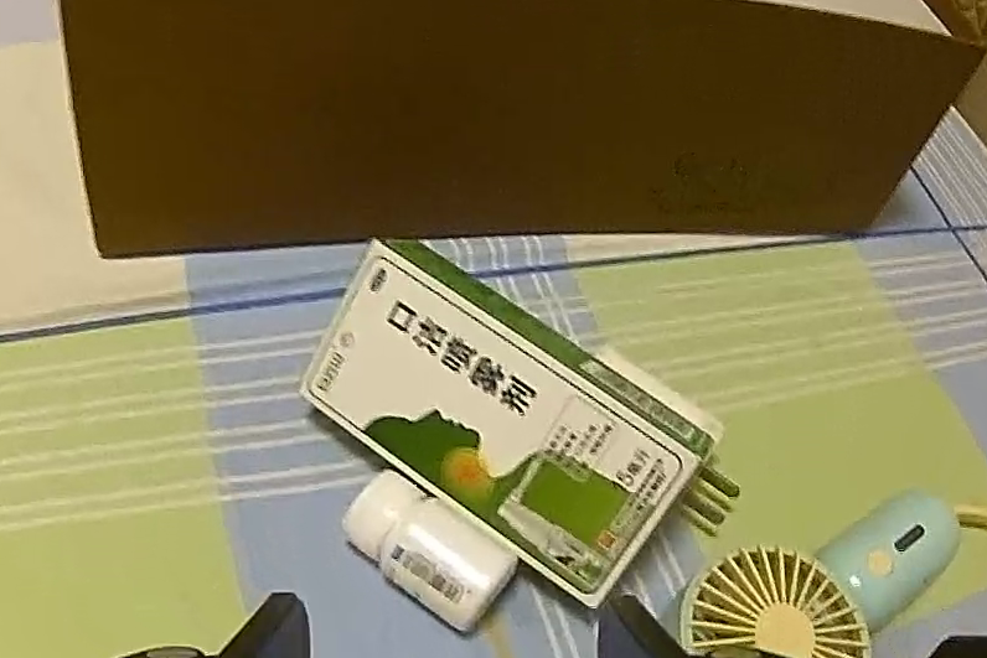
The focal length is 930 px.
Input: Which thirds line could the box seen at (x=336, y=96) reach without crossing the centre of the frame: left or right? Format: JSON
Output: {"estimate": "left"}
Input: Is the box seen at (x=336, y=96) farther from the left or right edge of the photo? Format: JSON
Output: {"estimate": "right"}
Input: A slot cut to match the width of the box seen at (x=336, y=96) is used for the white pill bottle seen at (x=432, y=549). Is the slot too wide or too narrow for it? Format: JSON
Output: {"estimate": "too wide"}
